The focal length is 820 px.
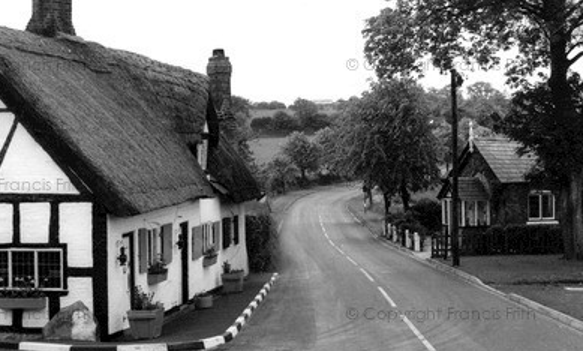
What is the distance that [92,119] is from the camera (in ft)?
62.4

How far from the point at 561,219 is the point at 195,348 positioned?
24.3 meters

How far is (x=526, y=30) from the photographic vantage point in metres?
34.6

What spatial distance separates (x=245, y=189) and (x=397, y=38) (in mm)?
8548

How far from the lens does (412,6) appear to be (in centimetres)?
3303

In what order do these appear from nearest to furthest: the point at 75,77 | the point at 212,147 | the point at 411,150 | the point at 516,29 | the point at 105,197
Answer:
1. the point at 105,197
2. the point at 75,77
3. the point at 212,147
4. the point at 516,29
5. the point at 411,150

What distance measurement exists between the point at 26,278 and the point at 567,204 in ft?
80.8

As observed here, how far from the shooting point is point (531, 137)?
33763mm

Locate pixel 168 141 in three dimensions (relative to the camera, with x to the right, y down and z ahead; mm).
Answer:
(-3548, -974, 23638)

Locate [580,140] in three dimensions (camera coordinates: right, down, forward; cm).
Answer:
(1145, -139, 3350)

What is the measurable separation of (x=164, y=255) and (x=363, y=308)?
589cm

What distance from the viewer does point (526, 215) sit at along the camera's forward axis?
143 feet

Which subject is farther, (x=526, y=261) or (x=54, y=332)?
(x=526, y=261)

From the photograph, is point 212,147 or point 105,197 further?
point 212,147

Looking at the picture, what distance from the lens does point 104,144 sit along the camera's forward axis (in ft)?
59.3

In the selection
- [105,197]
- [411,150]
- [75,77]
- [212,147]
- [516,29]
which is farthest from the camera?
[411,150]

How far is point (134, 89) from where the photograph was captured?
81.9 feet

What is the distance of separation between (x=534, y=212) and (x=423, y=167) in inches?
566

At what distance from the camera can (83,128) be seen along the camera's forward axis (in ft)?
58.4

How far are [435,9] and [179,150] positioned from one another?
44.9 ft

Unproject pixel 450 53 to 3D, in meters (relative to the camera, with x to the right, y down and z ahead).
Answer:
(6.48, -4.99, 34.24)

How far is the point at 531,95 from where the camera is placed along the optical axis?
34.1 metres

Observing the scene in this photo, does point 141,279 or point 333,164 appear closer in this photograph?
point 141,279
